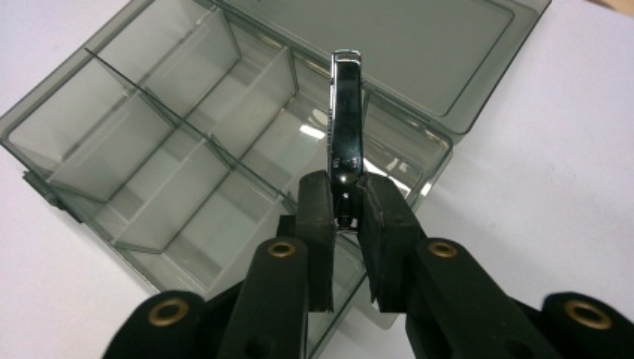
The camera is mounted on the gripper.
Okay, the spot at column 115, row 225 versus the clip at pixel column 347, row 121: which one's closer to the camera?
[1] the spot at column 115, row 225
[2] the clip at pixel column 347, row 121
[2] the clip at pixel column 347, row 121
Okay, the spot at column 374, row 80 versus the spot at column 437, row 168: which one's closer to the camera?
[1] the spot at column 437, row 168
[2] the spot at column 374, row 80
[1] the spot at column 437, row 168
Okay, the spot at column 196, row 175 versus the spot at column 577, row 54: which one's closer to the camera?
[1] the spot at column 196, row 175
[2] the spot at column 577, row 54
[1] the spot at column 196, row 175
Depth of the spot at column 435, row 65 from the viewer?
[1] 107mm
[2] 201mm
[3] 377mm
[2] 201mm
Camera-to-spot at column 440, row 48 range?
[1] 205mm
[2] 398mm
[1] 205mm
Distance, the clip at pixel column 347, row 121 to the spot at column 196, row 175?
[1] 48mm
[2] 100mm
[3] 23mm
[2] 100mm
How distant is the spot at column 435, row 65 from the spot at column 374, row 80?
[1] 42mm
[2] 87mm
[1] 42mm
